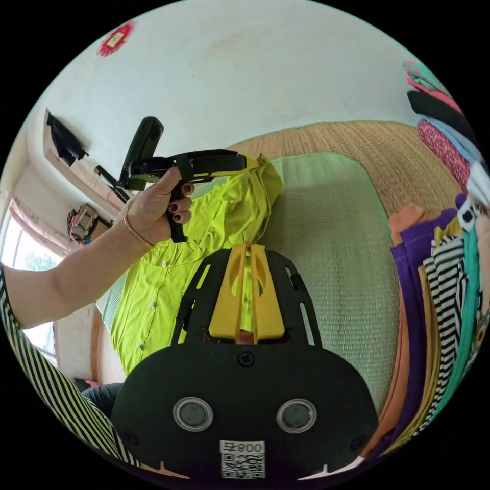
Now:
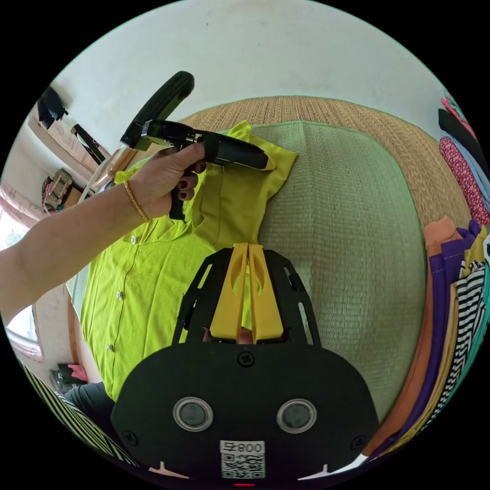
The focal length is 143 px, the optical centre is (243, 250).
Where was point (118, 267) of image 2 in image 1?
[151, 285]
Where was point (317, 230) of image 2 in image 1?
[288, 245]
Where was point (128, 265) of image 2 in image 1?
[160, 282]
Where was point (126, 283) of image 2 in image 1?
[159, 295]
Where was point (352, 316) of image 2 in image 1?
[319, 305]
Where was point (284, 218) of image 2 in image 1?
[266, 240]
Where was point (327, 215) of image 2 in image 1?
[296, 233]
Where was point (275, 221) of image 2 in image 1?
[260, 243]
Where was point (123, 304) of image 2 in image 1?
[155, 312]
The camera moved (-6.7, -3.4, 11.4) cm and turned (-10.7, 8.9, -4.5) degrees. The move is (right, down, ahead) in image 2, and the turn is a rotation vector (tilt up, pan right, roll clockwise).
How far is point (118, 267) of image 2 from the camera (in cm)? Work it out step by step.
In image 1: (151, 285)
Lens distortion: too large to triangulate
Depth ≈ 34.8 cm
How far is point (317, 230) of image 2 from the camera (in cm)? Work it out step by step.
In image 1: (288, 245)
Lens distortion: too large to triangulate
Depth ≈ 22.5 cm
